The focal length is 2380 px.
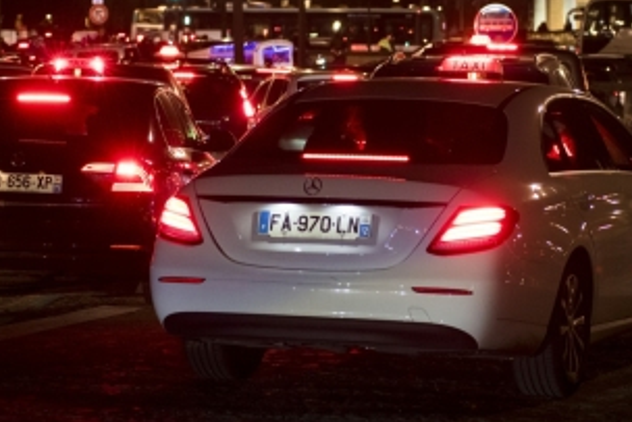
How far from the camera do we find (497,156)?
10020 millimetres

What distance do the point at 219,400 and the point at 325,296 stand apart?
0.75 metres

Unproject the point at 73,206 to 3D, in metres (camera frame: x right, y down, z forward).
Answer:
(-1.42, -0.02, 13.99)

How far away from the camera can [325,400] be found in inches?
399

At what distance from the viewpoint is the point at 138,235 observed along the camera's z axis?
551 inches

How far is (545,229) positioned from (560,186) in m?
0.38

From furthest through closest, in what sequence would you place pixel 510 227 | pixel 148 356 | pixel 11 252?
pixel 11 252, pixel 148 356, pixel 510 227

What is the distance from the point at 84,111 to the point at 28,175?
0.75m

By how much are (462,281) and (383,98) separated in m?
1.44

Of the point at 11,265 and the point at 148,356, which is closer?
the point at 148,356

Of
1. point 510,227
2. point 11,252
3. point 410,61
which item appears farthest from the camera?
point 410,61

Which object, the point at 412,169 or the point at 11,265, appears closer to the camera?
the point at 412,169

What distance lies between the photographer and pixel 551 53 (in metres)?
21.2

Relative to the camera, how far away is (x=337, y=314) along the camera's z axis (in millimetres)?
9697

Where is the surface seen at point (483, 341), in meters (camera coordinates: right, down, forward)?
(0.68, 0.53, 9.63)

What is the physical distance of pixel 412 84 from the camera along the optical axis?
10814 millimetres

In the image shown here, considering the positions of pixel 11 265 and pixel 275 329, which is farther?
pixel 11 265

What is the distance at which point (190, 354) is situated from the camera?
1064 centimetres

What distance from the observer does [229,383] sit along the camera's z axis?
1066 centimetres

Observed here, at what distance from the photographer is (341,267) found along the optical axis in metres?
9.72

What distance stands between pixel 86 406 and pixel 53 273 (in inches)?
223

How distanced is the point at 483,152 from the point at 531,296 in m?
0.70

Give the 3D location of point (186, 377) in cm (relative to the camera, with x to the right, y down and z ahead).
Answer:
(-59, 76, 1086)
